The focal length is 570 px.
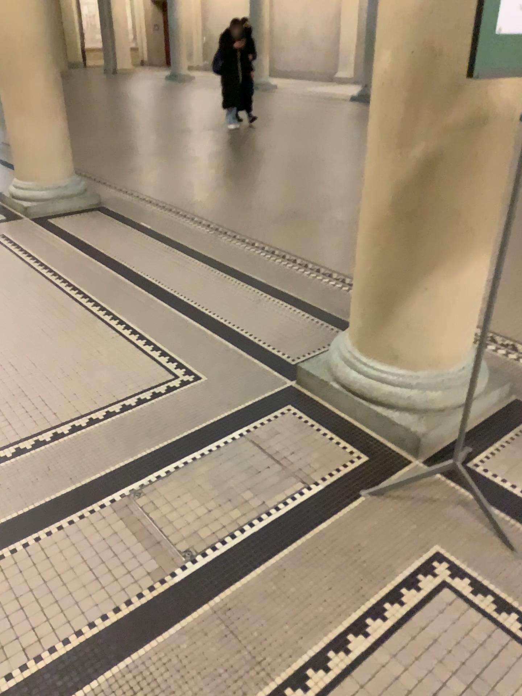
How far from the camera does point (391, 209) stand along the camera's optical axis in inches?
84.4

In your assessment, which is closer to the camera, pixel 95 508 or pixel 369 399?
pixel 95 508

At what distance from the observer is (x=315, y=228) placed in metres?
4.81

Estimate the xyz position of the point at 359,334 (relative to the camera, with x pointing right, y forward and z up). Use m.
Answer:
(0.43, 2.51, 0.03)

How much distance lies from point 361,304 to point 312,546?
1040mm

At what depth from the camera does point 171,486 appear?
2180mm

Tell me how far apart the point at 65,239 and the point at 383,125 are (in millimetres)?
3352

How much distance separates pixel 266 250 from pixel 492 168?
2.58 m

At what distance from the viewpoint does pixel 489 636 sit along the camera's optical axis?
1.63m

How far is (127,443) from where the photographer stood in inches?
94.8

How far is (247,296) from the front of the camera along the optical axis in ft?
12.3

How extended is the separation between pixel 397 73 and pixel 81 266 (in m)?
2.88

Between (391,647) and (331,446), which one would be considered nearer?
(391,647)

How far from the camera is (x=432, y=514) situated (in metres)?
2.04

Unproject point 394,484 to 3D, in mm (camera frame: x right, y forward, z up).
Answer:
(507, 2168, -541)

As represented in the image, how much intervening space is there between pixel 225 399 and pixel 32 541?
3.43 ft

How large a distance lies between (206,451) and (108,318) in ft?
4.62

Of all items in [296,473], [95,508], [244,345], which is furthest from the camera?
[244,345]

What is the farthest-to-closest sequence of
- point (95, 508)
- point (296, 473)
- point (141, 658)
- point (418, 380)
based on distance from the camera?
point (418, 380)
point (296, 473)
point (95, 508)
point (141, 658)

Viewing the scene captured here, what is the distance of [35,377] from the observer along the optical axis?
285 cm

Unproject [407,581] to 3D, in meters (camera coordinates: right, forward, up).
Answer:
(0.46, 1.78, -0.75)

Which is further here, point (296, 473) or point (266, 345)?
point (266, 345)

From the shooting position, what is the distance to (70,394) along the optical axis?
2721 mm
